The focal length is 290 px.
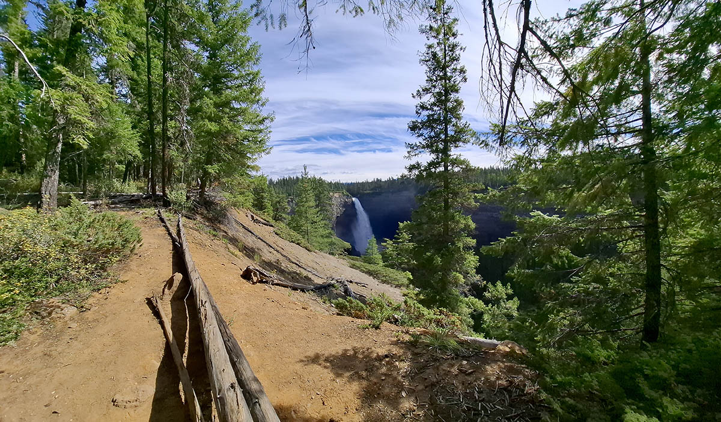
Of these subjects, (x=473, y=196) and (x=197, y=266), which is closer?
(x=197, y=266)

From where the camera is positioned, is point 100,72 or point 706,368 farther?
point 100,72

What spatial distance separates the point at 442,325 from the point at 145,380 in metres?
6.11

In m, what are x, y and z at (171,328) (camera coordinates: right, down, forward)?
(-2.90, 1.80, 4.39)

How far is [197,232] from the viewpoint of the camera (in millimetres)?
9750

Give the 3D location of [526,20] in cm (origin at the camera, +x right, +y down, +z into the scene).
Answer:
(89, -102, 153)

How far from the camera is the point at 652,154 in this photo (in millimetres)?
3564

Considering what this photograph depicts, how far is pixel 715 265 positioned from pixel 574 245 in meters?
1.84

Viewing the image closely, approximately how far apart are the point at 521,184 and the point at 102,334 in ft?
24.8

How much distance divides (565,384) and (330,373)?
2752mm

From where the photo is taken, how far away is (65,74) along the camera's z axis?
7152mm

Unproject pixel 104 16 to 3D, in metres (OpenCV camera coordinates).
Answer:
(-7.03, -5.35, 7.87)

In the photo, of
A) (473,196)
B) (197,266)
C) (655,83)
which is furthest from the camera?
(473,196)

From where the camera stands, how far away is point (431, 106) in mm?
10422

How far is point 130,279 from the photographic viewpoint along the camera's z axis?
561 centimetres

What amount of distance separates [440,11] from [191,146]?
1099cm

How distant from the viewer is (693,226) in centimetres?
404

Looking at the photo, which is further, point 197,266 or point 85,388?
point 197,266

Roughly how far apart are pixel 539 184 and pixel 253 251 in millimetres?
10673

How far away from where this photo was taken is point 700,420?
220 centimetres

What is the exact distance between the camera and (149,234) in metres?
8.16

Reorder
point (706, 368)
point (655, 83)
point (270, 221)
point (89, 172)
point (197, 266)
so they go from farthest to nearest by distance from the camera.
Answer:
point (270, 221)
point (89, 172)
point (197, 266)
point (655, 83)
point (706, 368)

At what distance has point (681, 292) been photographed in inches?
151
